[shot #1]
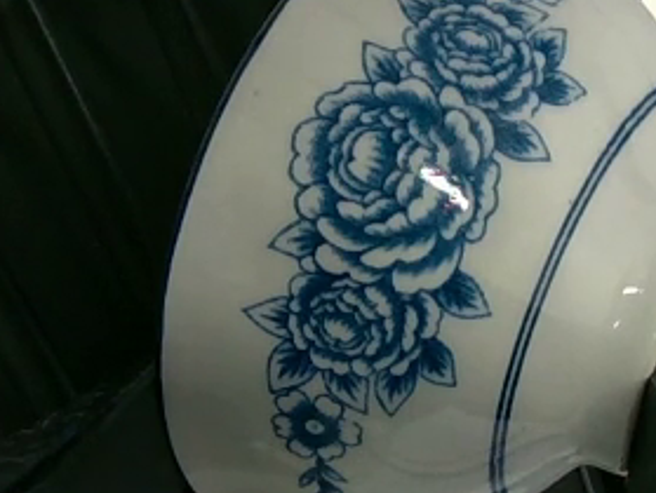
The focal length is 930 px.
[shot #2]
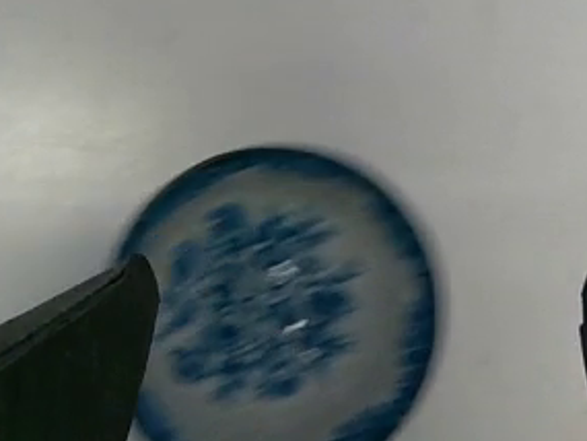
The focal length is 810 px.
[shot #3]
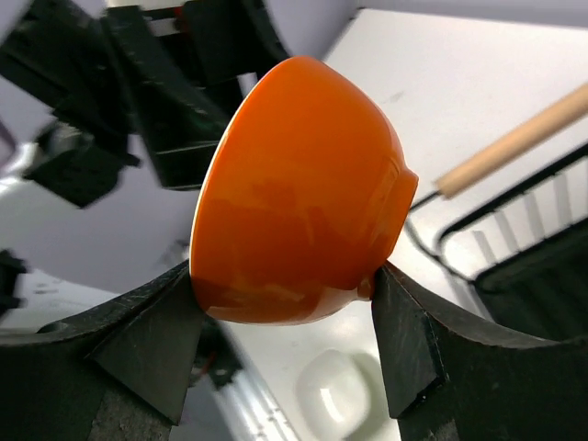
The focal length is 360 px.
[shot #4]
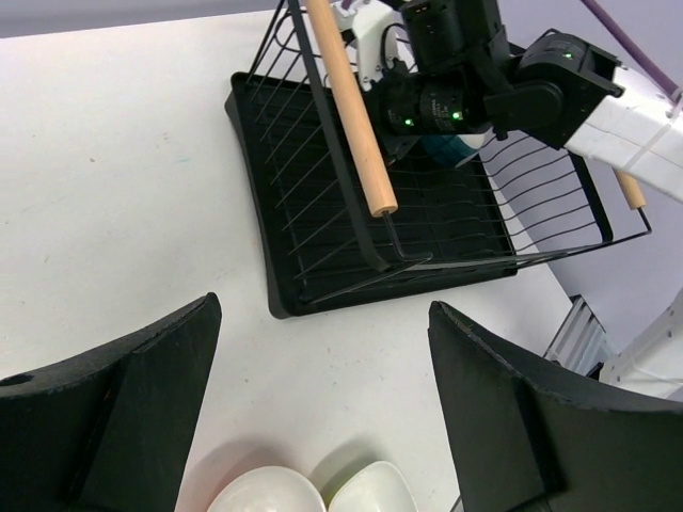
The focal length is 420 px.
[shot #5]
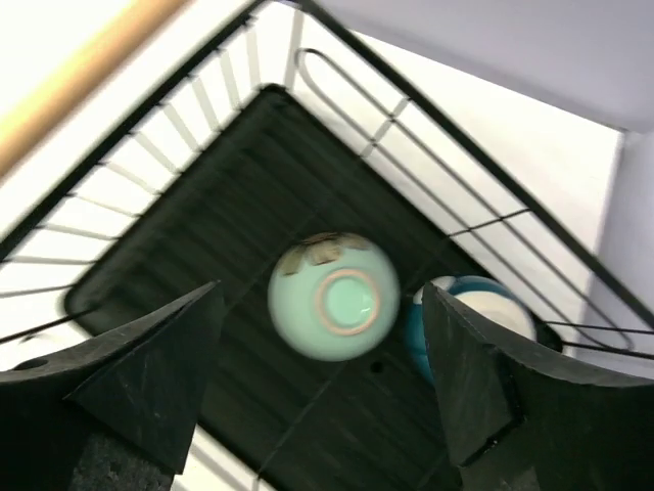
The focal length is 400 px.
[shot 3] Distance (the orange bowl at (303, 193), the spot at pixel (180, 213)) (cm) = 81.4
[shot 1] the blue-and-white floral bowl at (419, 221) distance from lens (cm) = 11.2
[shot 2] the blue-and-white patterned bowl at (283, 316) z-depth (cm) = 31.9
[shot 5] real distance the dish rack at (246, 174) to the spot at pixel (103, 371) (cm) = 33.8
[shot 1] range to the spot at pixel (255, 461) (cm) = 12.8
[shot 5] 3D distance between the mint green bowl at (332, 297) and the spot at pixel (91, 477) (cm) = 24.9
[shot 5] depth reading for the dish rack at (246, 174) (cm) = 39.8
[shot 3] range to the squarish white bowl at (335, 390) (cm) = 50.7
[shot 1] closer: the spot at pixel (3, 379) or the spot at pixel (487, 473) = spot at pixel (487, 473)
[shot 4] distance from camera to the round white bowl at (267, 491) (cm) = 38.0
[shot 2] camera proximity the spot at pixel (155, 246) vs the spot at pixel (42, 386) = spot at pixel (42, 386)
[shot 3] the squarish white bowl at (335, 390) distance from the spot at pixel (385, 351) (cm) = 43.8
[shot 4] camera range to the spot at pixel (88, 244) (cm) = 38.7
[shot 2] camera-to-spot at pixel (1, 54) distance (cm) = 31.6
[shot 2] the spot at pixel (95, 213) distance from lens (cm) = 32.3
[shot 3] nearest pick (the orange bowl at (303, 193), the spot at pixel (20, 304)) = orange bowl at (303, 193)
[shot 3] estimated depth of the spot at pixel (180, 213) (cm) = 86.9
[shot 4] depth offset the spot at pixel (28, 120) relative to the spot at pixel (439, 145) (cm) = -17.8
